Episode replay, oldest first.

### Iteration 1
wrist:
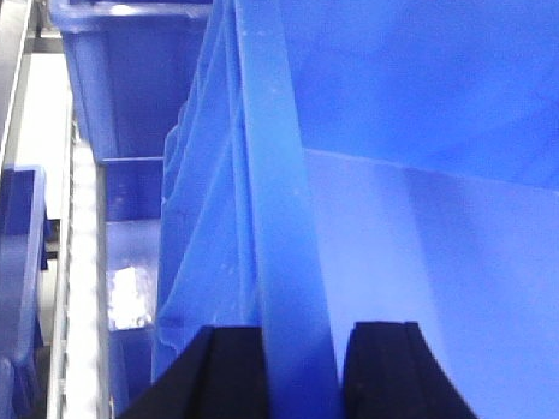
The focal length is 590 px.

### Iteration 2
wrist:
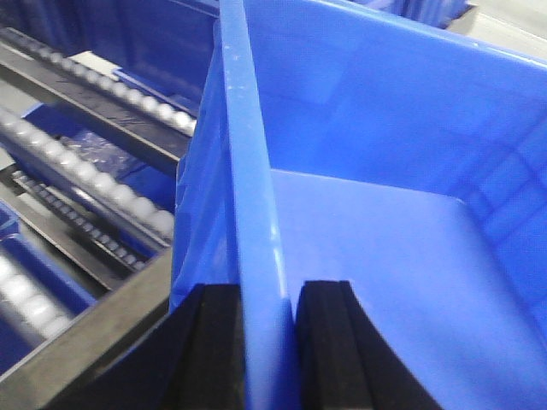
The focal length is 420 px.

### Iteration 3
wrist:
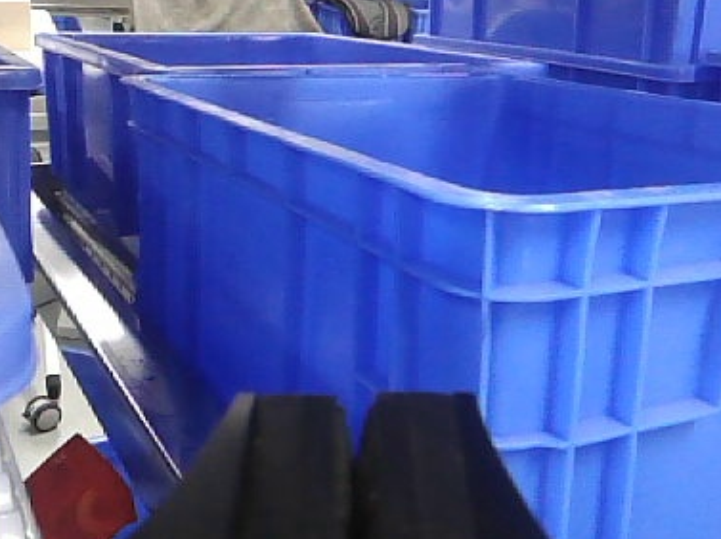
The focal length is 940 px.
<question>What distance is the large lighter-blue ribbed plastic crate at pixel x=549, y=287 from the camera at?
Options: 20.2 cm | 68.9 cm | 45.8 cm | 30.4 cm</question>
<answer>30.4 cm</answer>
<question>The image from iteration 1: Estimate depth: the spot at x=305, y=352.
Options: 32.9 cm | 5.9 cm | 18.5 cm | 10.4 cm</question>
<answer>10.4 cm</answer>
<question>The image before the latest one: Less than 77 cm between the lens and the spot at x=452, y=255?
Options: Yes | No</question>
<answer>Yes</answer>
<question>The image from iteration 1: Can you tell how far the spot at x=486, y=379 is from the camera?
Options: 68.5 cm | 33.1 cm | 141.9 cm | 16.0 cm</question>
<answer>33.1 cm</answer>
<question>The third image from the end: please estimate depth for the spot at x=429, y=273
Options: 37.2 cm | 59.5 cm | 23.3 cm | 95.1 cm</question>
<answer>37.2 cm</answer>
